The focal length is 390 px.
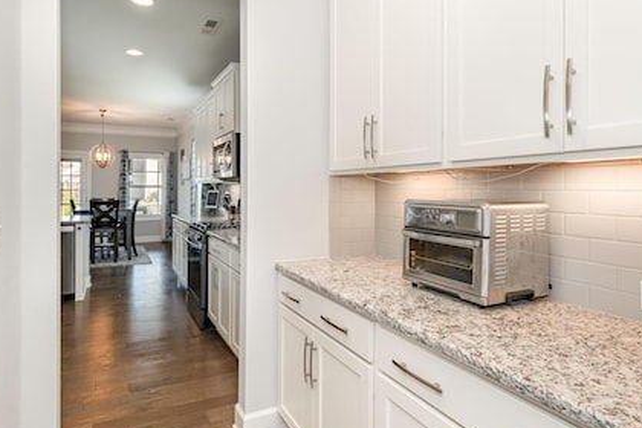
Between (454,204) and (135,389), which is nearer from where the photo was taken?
(454,204)

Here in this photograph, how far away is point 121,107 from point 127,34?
3.32m

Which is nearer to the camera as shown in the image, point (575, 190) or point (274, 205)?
point (575, 190)

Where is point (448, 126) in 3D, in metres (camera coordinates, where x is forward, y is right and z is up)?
(1.47, 0.47, 0.33)

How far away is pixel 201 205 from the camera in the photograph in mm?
5160

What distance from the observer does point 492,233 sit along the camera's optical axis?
4.26ft

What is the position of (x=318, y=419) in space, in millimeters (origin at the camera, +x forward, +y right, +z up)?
(1730, -21, -871)

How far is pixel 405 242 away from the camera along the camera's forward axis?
5.29 feet

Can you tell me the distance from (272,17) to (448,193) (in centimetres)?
129

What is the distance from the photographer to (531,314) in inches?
52.1

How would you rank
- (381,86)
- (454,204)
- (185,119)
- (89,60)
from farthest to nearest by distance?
(185,119), (89,60), (381,86), (454,204)

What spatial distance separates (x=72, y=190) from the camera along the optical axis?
784cm

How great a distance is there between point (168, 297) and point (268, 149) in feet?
10.6

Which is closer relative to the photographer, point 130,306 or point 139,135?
point 130,306

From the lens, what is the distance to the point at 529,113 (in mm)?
1202

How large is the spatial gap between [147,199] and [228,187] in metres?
5.40

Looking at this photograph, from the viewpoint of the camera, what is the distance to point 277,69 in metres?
2.04

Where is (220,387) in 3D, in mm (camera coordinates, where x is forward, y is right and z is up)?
(2582, -668, -1123)

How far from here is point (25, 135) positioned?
1.52m

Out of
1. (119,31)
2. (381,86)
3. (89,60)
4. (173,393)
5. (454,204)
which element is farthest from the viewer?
(89,60)

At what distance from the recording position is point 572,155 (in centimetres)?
114

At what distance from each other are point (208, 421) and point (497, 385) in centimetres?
180

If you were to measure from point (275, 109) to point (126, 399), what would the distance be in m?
1.97
